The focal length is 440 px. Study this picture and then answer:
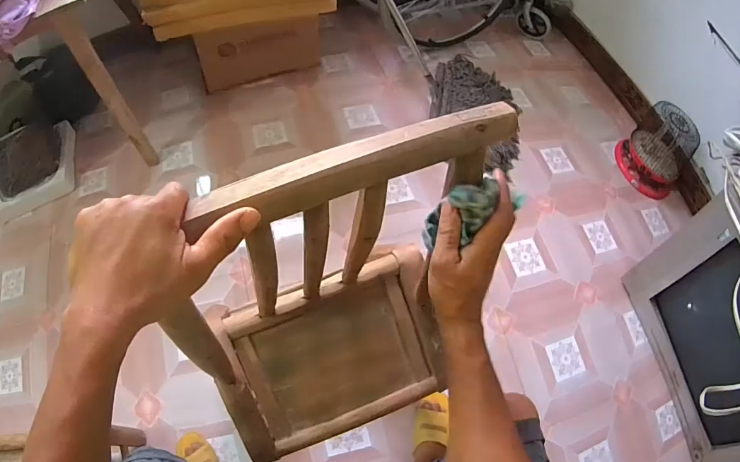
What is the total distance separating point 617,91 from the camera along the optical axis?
1.685 metres

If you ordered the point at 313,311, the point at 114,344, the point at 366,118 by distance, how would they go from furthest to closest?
1. the point at 366,118
2. the point at 313,311
3. the point at 114,344

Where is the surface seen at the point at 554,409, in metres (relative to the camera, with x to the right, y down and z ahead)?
(0.501, 0.454, 1.010)

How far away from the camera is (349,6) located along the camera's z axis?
161.9cm

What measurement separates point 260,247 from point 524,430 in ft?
1.313

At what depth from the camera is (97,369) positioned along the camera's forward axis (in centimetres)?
22.9

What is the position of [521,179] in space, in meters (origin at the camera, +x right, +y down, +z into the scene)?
(0.486, -0.170, 1.339)

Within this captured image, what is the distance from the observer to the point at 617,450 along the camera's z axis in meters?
0.972

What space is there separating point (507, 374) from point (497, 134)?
809 millimetres

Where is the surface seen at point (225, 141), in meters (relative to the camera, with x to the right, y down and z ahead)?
(-0.443, -0.286, 1.292)

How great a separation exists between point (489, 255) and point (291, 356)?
381 mm

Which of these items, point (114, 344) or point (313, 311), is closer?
point (114, 344)

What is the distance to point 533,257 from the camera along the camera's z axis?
1.198 metres

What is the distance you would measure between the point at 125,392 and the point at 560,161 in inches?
59.48

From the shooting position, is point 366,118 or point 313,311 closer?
point 313,311

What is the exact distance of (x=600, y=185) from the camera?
4.641 feet

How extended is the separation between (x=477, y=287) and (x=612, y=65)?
73.71 inches

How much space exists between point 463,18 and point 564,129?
27.83 inches

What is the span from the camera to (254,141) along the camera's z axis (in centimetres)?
130.0

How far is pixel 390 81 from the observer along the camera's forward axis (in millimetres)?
1545

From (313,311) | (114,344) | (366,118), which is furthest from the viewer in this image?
(366,118)

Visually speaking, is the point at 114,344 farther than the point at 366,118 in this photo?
No

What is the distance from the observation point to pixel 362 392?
69.8 centimetres
